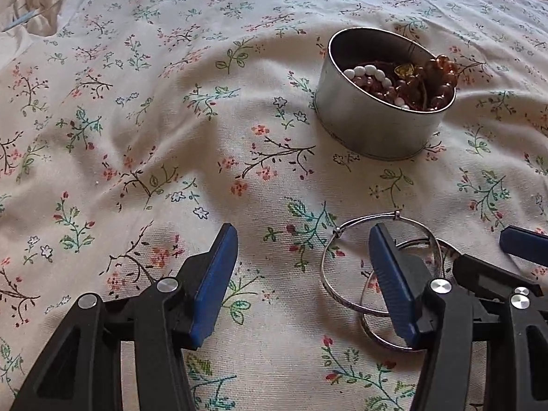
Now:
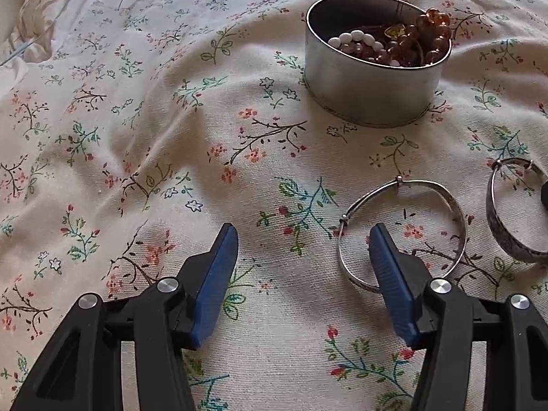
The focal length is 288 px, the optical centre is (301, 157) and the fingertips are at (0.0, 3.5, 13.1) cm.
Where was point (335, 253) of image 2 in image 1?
[336, 272]
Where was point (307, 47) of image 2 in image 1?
[323, 74]
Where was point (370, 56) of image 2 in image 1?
[379, 91]
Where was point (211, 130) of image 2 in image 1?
[224, 141]
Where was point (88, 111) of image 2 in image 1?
[93, 98]
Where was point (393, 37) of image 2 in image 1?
[402, 75]
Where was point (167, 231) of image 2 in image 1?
[176, 236]
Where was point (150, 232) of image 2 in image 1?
[158, 235]
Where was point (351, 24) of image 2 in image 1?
[365, 57]
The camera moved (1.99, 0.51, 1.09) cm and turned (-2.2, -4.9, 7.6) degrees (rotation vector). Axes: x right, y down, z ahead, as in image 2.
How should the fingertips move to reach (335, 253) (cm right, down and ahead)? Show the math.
Match in image 1: (336, 272)
Lens distortion: small
Corrected for the turn = (336, 272) rotated by (2.2, 4.9, -7.6) degrees = (375, 254)
Disparity in x = 375 - 335 = 40 px
Pixels from centre = 375 - 301 = 74 px
Depth = (focal length * move right - pixels from centre * move ahead) / disparity = (288 * 1.99 - 74 * 1.09) / 40 = (573.12 - 80.66) / 40 = 492.46 / 40 = 12.3 cm
Right of the camera ≈ 1.6 cm
Down from the camera ≈ 4.3 cm
From the fingertips = (right, down, depth) - fingertips = (1.6, 4.3, 12.3) - (0.0, 3.5, 13.1) = (1.6, 0.8, -0.8) cm
Between the fingers? yes
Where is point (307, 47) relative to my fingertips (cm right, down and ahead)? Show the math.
Match in image 1: (323, 74)
Lens distortion: small
Corrected for the turn = (323, 74) rotated by (2.2, 4.9, -7.6) degrees = (336, 57)
Disparity in x = 336 - 307 = 29 px
Pixels from centre = 336 - 301 = 35 px
Depth = (focal length * move right - pixels from centre * move ahead) / disparity = (288 * 1.99 - 35 * 1.09) / 29 = (573.12 - 38.15) / 29 = 534.97 / 29 = 18.4 cm
Right of the camera ≈ 0.4 cm
Down from the camera ≈ -7.4 cm
From the fingertips = (right, down, depth) - fingertips = (0.4, -7.4, 18.4) - (0.0, 3.5, 13.1) = (0.4, -10.9, 5.3) cm
Between the fingers? no
